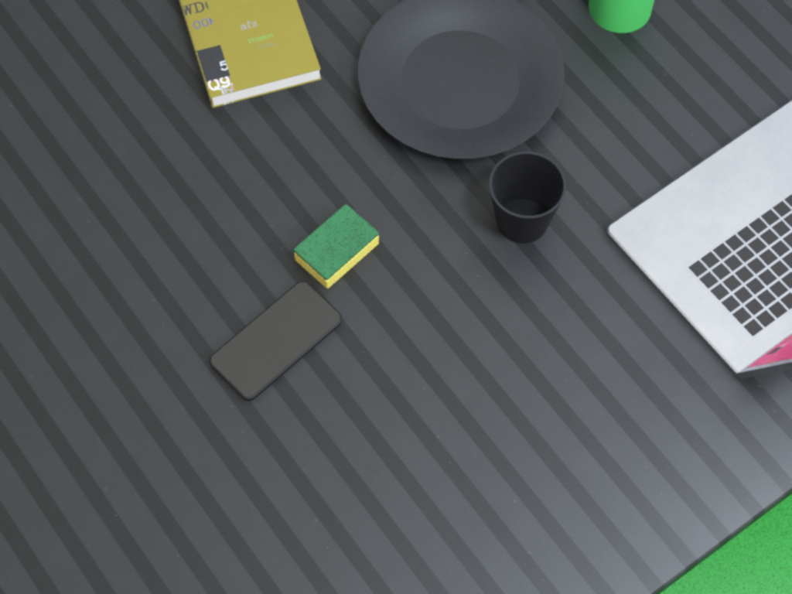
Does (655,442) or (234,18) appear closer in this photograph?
(655,442)

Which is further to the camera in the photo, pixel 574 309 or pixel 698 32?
pixel 698 32

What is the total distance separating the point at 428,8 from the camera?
1998 mm

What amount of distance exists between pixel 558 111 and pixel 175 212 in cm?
48.5

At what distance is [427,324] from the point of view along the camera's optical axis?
1.820 meters

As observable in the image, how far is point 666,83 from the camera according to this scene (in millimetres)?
1966

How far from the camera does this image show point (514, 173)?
6.062ft

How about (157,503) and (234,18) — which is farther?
(234,18)

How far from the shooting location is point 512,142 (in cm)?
190.3

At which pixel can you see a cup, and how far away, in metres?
(526, 195), 1.883 metres

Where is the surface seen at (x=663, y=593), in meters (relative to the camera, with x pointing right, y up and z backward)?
(0.402, -0.446, -2.371)

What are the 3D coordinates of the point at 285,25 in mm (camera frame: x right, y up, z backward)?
(-138, 340, -1978)

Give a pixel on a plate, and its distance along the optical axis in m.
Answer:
(461, 75), 1.967 m

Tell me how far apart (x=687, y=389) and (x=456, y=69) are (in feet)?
1.646

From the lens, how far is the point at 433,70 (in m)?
1.970

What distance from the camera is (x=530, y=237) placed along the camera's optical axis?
1.849 m

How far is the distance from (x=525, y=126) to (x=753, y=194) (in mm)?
285

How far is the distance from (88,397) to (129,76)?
0.434 meters

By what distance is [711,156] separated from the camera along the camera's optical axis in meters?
1.905
